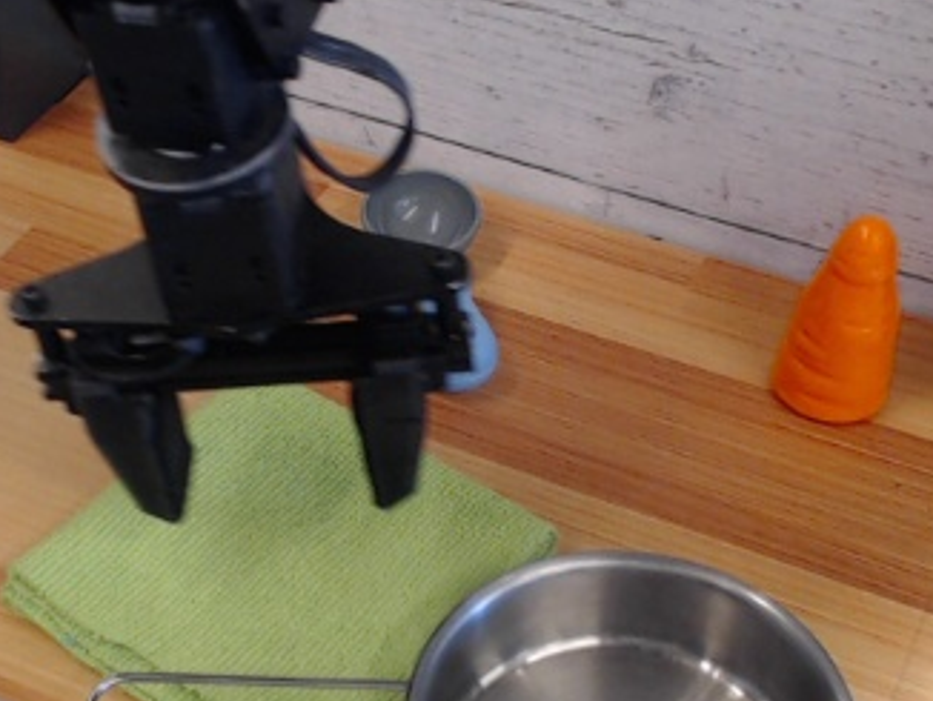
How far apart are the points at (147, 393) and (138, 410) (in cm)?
0.4
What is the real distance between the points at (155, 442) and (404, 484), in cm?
6.0
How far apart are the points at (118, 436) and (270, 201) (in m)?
0.077
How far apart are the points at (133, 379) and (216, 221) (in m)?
0.053
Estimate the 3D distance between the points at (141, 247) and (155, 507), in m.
0.066
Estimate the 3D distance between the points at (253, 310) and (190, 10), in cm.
7.7
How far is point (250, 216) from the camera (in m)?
0.358
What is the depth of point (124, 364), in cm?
40.0
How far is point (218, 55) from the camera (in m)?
0.327
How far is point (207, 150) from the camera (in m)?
0.344
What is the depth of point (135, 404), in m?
0.396
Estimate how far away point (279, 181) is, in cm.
36.7
